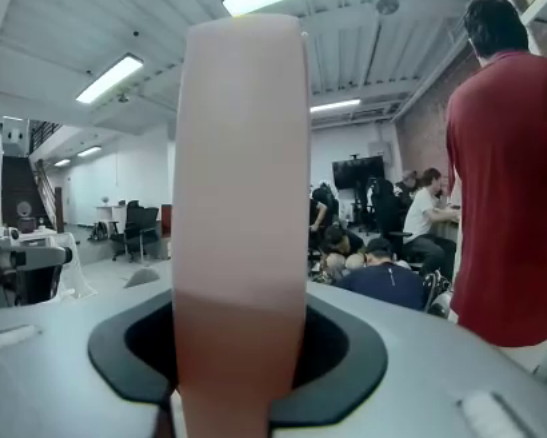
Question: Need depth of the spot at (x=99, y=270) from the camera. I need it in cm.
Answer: 271.6

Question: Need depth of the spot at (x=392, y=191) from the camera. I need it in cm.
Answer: 226.0

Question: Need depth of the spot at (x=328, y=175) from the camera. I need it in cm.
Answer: 509.9

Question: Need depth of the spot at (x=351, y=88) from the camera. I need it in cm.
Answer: 330.7

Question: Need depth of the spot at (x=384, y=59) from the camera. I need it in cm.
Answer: 238.3

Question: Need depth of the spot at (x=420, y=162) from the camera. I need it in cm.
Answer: 359.1

